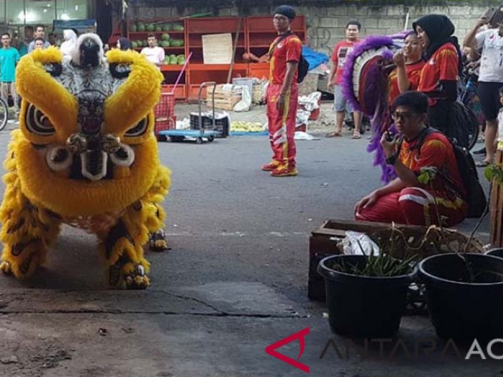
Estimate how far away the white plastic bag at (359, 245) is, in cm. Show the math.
Edges: (338, 244), (378, 246)
True size ≈ 22.0 cm
Size in the image = √((378 - 338)² + (246 - 244)²) = 40 px
Focal length ≈ 700 px
Distance from the camera = focal length × true size / size in the image = 700 × 22.0 / 40 = 385.0 cm
